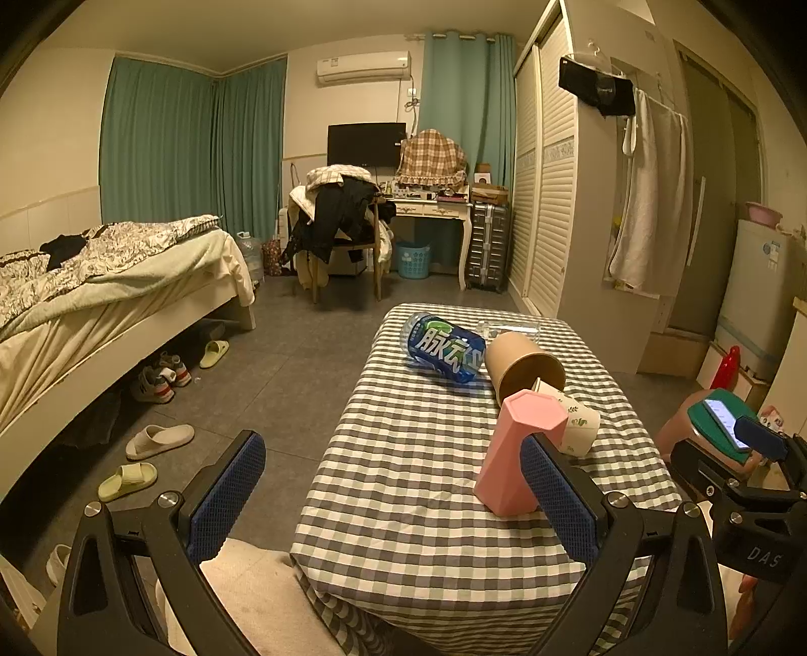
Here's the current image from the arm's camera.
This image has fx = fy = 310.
Q: How wide is the blue bottle where the fingers would close on it (centimetres)? Round it. Answer in a sentence.
A: I'd put it at 6 centimeters.
Q: Which one is deeper in the image, the blue bottle or the pink box? Answer in a sentence.
A: That's the blue bottle.
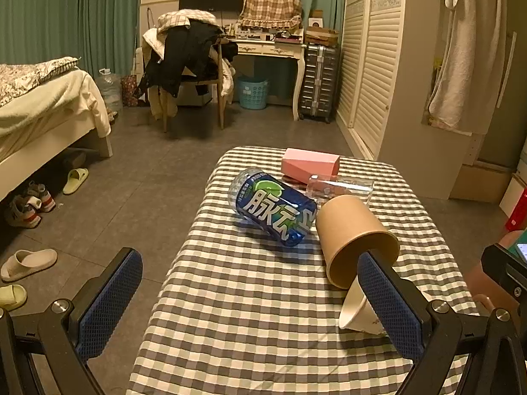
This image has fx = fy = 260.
Q: How wide is the blue drink bottle where the fingers would close on it (centimetres)? Round it. Answer in a sentence.
A: I'd put it at 6 centimeters.
Q: Which one is deeper in the image, the brown paper cup at (347, 229) or the blue drink bottle? Answer in a sentence.
A: That's the blue drink bottle.
